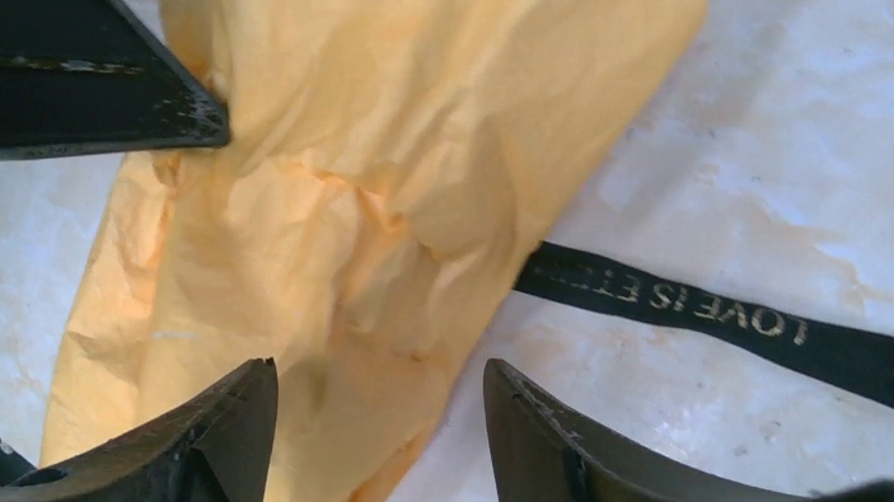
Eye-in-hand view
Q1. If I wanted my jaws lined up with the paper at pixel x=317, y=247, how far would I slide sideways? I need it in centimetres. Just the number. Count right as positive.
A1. -1.8

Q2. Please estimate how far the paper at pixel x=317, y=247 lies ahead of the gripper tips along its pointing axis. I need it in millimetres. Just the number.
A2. 35

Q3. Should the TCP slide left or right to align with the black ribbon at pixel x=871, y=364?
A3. right

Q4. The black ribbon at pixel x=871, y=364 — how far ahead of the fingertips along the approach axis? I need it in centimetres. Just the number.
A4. 2.0

